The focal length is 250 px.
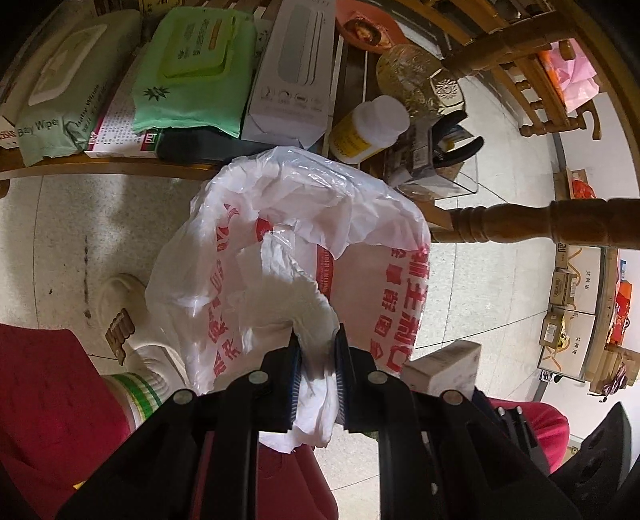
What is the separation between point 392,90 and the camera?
22.9 cm

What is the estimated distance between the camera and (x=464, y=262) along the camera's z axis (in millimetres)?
603

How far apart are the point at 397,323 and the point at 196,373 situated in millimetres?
216

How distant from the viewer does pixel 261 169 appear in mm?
169

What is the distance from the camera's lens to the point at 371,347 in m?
0.294

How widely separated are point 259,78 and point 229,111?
0.036 metres

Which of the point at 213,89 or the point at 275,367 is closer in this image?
the point at 275,367

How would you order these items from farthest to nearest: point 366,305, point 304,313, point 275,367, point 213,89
point 366,305, point 213,89, point 304,313, point 275,367

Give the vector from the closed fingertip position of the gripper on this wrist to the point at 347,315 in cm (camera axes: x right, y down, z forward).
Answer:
(4.3, 3.1, 21.8)

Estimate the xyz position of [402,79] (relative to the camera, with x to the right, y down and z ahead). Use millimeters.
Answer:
(104, -233, 221)

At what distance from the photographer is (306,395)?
103 mm

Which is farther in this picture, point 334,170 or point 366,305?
point 366,305

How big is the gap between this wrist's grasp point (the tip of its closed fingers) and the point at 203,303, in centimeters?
9.6

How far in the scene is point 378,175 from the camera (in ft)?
0.885

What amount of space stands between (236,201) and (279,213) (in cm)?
8.3

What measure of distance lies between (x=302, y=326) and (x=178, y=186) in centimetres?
34.2

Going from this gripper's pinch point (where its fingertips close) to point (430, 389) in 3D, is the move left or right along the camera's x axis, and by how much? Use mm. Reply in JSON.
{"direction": "right", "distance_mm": 54}

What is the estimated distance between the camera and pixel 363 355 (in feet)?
0.302

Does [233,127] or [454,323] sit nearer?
[233,127]

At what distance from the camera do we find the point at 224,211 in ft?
0.596

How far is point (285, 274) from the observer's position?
132 millimetres

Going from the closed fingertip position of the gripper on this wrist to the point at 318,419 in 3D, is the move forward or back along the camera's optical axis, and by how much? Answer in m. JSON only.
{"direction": "back", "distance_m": 0.025}

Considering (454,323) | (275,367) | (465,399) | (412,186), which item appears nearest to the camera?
(465,399)

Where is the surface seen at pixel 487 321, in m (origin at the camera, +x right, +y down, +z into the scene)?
(0.593, 0.183, 0.699)

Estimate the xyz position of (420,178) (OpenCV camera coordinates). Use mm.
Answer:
(106, -94, 225)

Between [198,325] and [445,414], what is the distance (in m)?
0.173

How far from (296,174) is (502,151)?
101.3 cm
